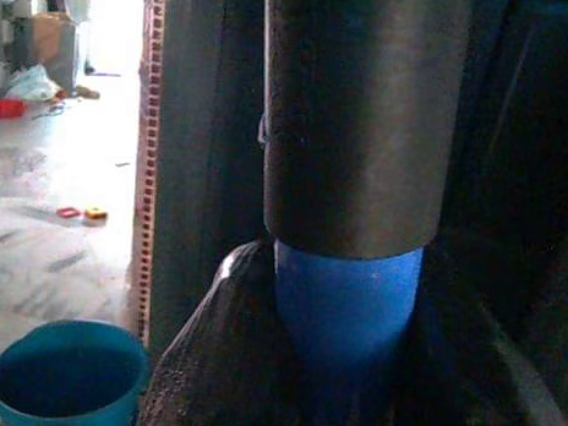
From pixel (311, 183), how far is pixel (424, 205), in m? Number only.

0.014

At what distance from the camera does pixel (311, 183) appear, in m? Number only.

0.061

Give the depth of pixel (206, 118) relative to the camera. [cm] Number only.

90.2

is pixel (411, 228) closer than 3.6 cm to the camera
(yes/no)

no

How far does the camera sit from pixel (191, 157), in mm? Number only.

933

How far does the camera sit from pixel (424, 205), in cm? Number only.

6.2

